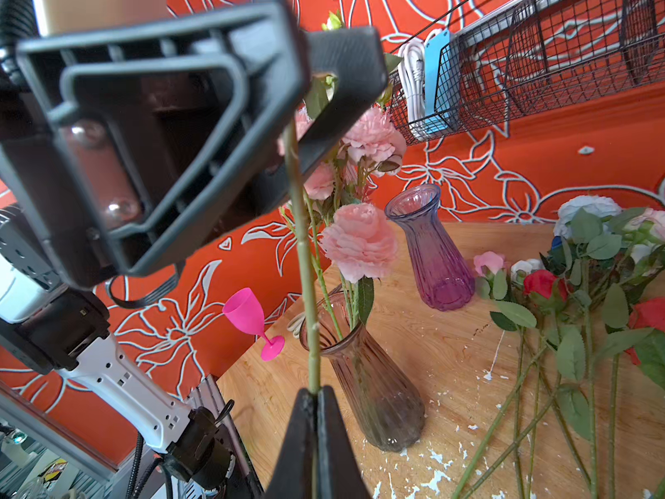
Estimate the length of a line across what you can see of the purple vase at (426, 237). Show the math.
Real span ≈ 23.2 cm
Edges: (408, 189), (453, 309)
Span in pixels = √((453 - 408)² + (309 - 189)²) = 128 px
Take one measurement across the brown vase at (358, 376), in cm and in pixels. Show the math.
Real span ≈ 7.8 cm
Edges: (341, 386), (391, 359)
Span in pixels = √((391 - 341)² + (386 - 359)²) = 57 px
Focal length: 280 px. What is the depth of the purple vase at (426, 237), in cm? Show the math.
Distance from the camera = focal length · real span / span in pixels = 280 · 23.2 / 128 = 50.8 cm
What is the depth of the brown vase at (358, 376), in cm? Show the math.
Distance from the camera = focal length · real span / span in pixels = 280 · 7.8 / 57 = 38.3 cm
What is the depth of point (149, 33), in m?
0.063
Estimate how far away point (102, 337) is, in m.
0.389
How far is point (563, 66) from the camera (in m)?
0.444
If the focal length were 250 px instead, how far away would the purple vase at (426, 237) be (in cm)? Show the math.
Distance from the camera = focal length · real span / span in pixels = 250 · 23.2 / 128 = 45.3 cm
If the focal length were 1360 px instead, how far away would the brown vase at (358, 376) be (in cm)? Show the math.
Distance from the camera = focal length · real span / span in pixels = 1360 · 7.8 / 57 = 186.1 cm
